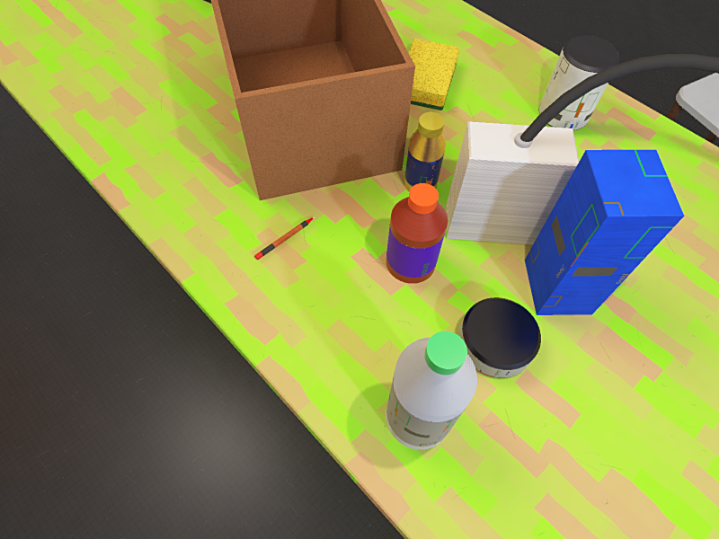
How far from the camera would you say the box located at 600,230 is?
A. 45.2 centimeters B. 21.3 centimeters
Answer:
A. 45.2 centimeters
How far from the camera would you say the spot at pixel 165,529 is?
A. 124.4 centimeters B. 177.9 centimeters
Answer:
A. 124.4 centimeters
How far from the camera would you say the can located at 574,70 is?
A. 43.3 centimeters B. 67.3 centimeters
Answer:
B. 67.3 centimeters
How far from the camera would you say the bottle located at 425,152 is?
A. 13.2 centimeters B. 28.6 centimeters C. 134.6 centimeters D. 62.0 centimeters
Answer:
D. 62.0 centimeters
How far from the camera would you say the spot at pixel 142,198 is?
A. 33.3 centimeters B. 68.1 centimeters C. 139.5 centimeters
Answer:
B. 68.1 centimeters
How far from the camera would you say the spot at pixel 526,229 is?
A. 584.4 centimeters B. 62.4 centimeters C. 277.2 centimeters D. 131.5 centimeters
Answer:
B. 62.4 centimeters
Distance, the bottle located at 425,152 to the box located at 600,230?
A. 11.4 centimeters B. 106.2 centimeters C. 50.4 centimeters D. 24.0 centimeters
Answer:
D. 24.0 centimeters
